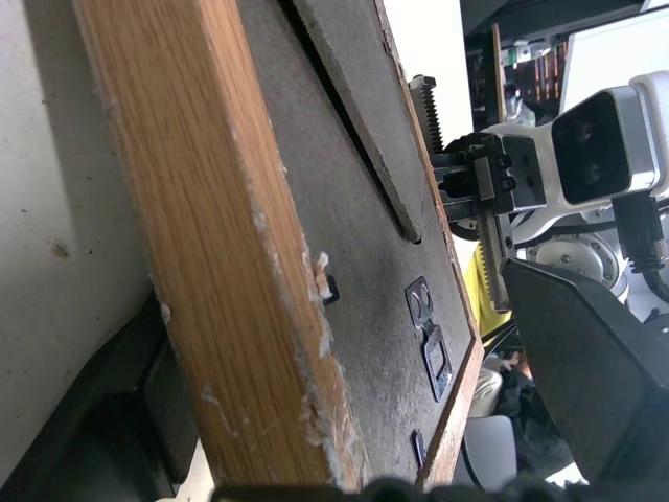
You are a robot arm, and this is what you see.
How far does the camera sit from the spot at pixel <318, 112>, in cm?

9.3

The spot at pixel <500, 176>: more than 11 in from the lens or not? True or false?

false

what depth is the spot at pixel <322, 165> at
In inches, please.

3.4

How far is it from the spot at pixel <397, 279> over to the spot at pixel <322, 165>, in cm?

4.5

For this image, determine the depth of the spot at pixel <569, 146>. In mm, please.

187

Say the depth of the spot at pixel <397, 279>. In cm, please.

11.7

